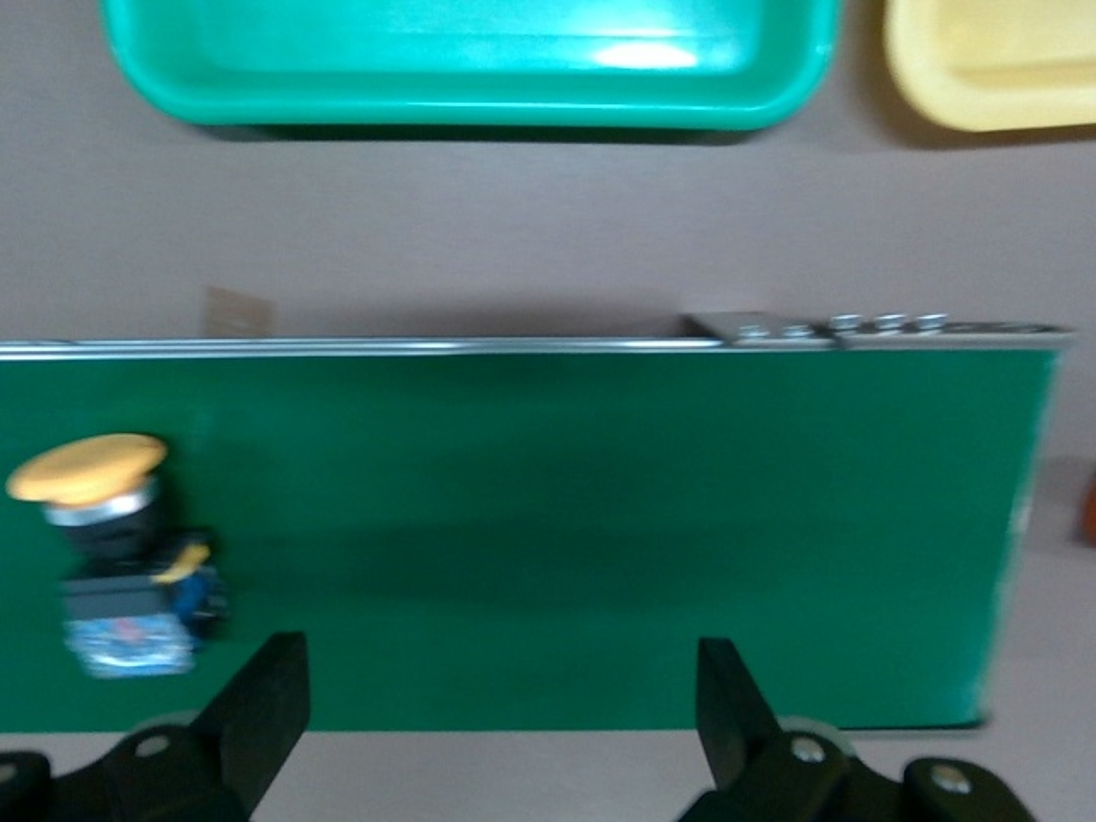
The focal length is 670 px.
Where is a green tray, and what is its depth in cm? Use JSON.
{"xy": [668, 64], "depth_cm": 25.1}
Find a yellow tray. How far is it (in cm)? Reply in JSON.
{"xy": [980, 64], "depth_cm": 24.9}
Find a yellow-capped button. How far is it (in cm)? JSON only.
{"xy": [86, 471], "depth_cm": 20.1}
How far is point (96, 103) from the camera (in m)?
0.257
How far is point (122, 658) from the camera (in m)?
0.215
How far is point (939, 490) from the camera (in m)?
0.227
